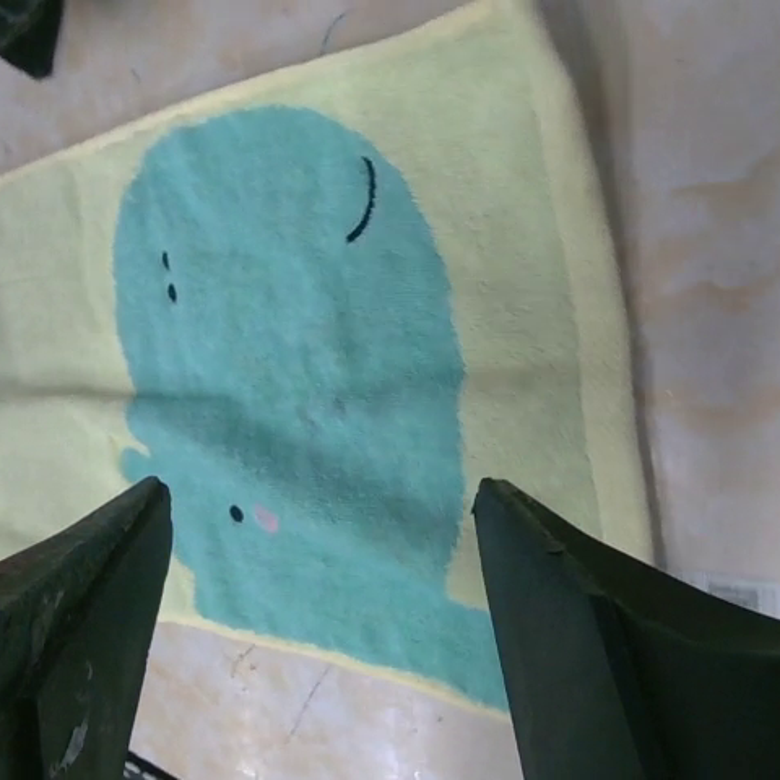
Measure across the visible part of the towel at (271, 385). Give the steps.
Actual size ≈ 24.1 cm
Edge pixels: (199, 97), (342, 663)
Size in the image = √((342 − 199)² + (663 − 97)²) = 584 px
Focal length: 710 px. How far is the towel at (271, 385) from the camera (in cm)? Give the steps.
Depth = focal length × actual size ÷ size in the image = 710 × 24.1 ÷ 584 = 29.3 cm
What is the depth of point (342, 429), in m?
0.273
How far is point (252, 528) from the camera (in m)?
0.312
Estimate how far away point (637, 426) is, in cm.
21.1
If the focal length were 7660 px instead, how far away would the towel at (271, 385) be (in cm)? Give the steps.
Depth = focal length × actual size ÷ size in the image = 7660 × 24.1 ÷ 584 = 316.1 cm
